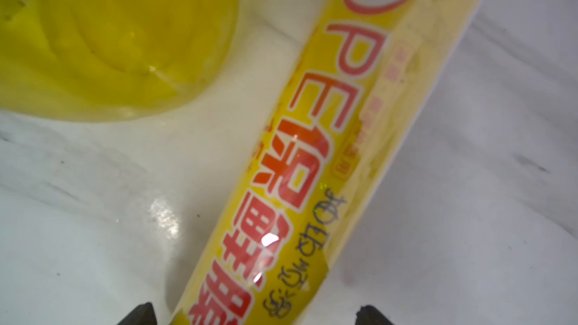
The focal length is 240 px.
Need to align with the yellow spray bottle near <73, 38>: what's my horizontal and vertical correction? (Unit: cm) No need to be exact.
Adjust 7 centimetres to the left and 9 centimetres up.
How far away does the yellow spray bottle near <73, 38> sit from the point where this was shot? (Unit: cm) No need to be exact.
Roughly 9 centimetres from the viewpoint.
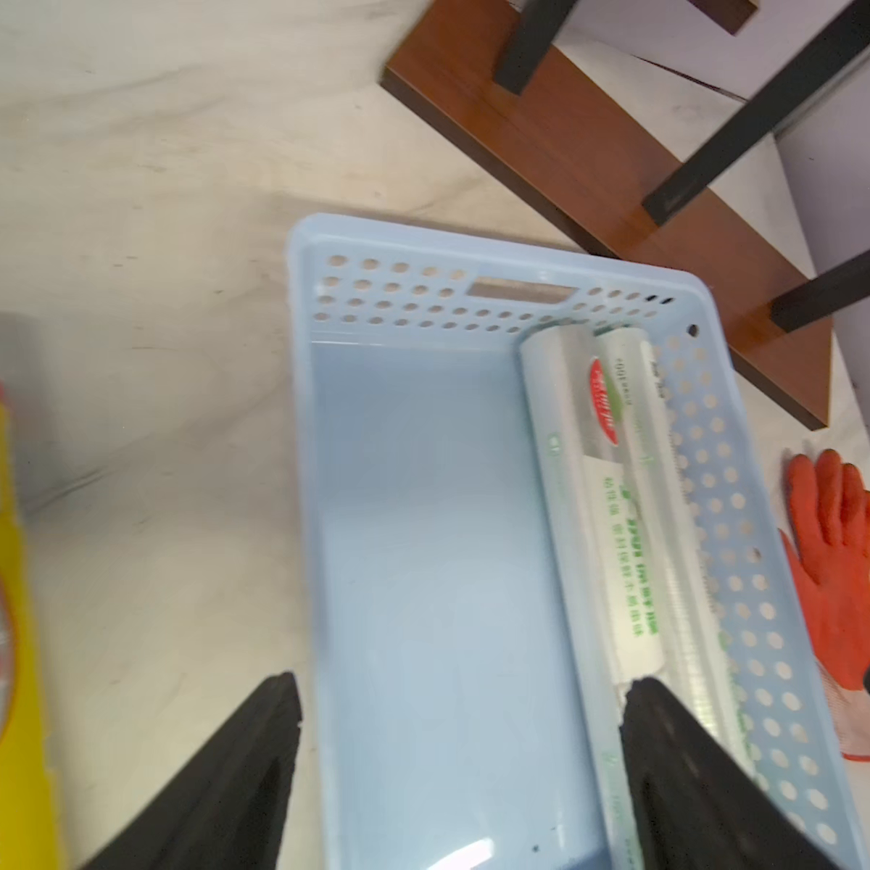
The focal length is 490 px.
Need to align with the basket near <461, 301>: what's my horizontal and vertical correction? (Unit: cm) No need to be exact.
Adjust 0 centimetres to the left and 3 centimetres up.
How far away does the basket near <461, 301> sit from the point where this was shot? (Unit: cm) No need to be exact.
Roughly 26 centimetres from the viewpoint.
